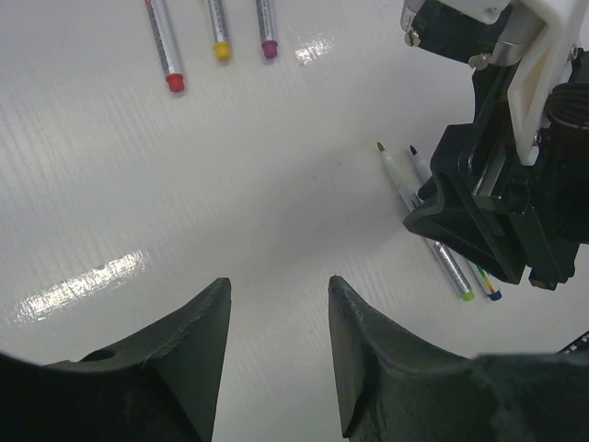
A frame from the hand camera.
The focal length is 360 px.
Find the depth of the point at 143,15.
A. 21.4 cm
B. 13.8 cm
C. 51.1 cm
D. 33.1 cm
A
The point at 170,255 farther than the point at 560,65 by?
A. 21.8 cm
B. 9.9 cm
C. 4.5 cm
D. 2.1 cm
B
Report the depth value at the point at 113,250.
A. 44.6 cm
B. 20.7 cm
C. 9.6 cm
B
What distance is there between the point at 78,259 and the point at 560,65?
A. 23.9 cm
B. 12.0 cm
A
Q: distance between the point at 28,191 and the point at 143,15?
A. 17.7 cm
B. 12.2 cm
C. 8.5 cm
B
So how far away from us is the point at 28,191 in this picture?
A. 9.0 cm
B. 42.4 cm
C. 92.0 cm
D. 19.6 cm
D
Can you tell how far the point at 78,259 is from the camera?
A. 10.8 cm
B. 20.2 cm
C. 70.0 cm
D. 37.6 cm
B
